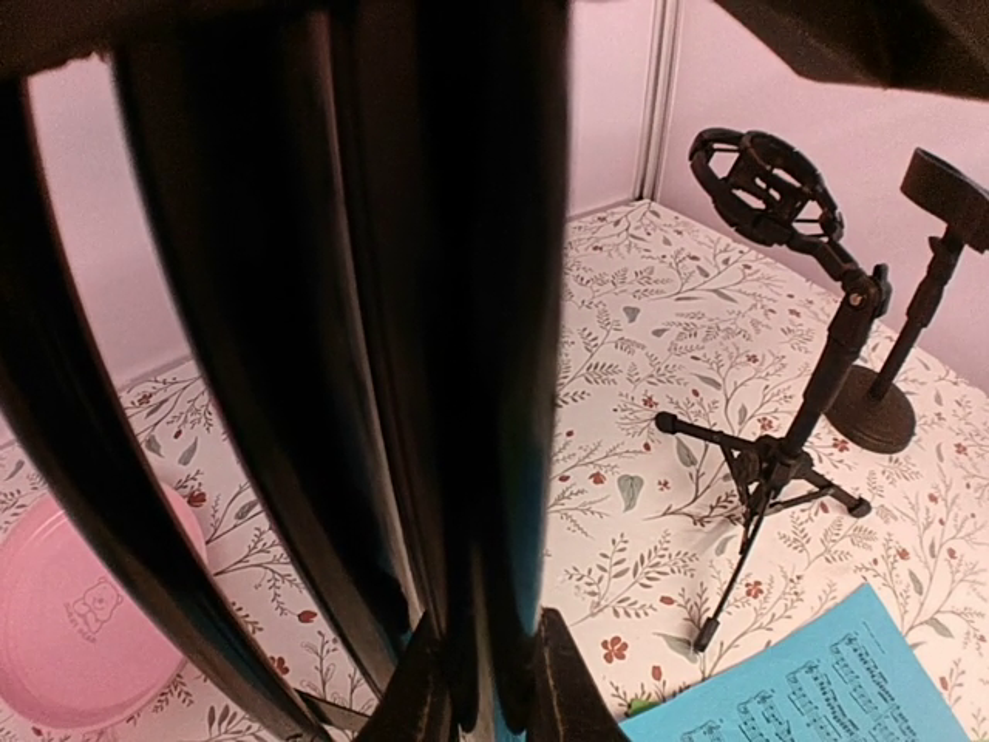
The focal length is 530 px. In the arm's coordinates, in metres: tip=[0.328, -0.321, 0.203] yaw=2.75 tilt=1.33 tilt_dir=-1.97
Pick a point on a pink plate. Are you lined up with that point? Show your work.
Pink plate: at (84, 660)
Where the gripper would land if lowered vertically: (491, 630)
Error right in the picture ≈ -0.256 m
Error up in the picture ≈ 0.017 m (as if seen from straight overhead; perspective puts the point's pixel below the landing spot)
Picture right, in the arm's axes = (cos(yaw), sin(yaw)) = (cos(2.75), sin(2.75)) = (-0.924, 0.382)
Picture up, in the arm's axes = (-sin(yaw), cos(yaw)) = (-0.382, -0.924)
Move = error right × picture right + error up × picture up = -0.256 × (-0.924, 0.382) + 0.017 × (-0.382, -0.924) = (0.230, -0.114) m
Target = tip + move = (0.328, -0.321) + (0.230, -0.114) = (0.558, -0.435) m
Length of the move = √(0.230² + (-0.114)²) = 0.257 m
Lined up (within 0.02 m)? 0.257 ≥ 0.02, so no
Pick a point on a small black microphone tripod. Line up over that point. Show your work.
Small black microphone tripod: at (778, 178)
Where the gripper would land if lowered vertically: (491, 630)
Error right in the picture ≈ 0.145 m
Error up in the picture ≈ 0.199 m
Picture right, in the arm's axes = (cos(yaw), sin(yaw)) = (cos(2.75), sin(2.75)) = (-0.924, 0.382)
Picture up, in the arm's axes = (-sin(yaw), cos(yaw)) = (-0.382, -0.924)
Move = error right × picture right + error up × picture up = 0.145 × (-0.924, 0.382) + 0.199 × (-0.382, -0.924) = (-0.210, -0.128) m
Target = tip + move = (0.328, -0.321) + (-0.210, -0.128) = (0.118, -0.449) m
Length of the move = √((-0.210)² + (-0.128)²) = 0.246 m
Lined up to begin with (within 0.02 m)? 0.246 ≥ 0.02, so no
